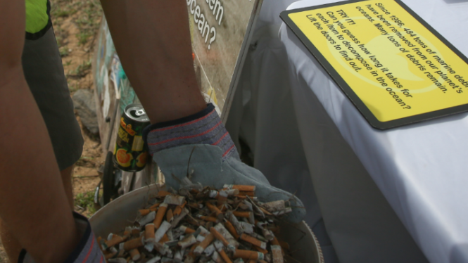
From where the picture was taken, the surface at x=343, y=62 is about 80.3 cm away.
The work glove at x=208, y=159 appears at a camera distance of 82.7 cm.
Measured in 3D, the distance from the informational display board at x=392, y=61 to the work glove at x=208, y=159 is 28.8 cm.
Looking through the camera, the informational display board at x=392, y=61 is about 80.1 cm away.
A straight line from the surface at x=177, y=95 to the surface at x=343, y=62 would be 23.5 cm long.
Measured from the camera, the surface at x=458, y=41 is 83.6 cm away.
